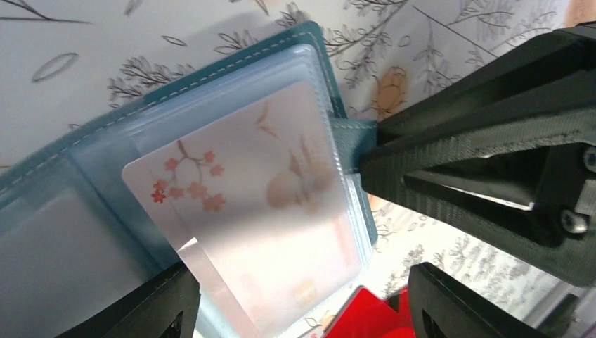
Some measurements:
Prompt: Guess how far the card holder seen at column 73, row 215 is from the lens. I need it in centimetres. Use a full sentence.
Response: Looking through the camera, the card holder seen at column 73, row 215 is about 8.0 centimetres away.

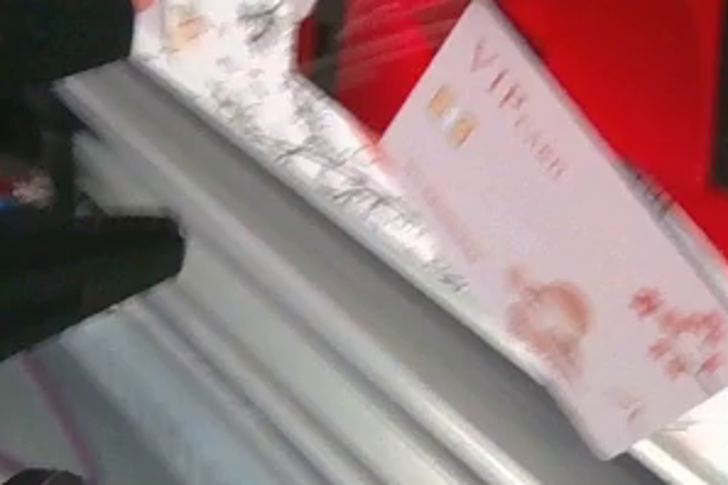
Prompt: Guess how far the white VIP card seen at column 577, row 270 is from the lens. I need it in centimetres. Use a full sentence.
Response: Looking through the camera, the white VIP card seen at column 577, row 270 is about 21.1 centimetres away.

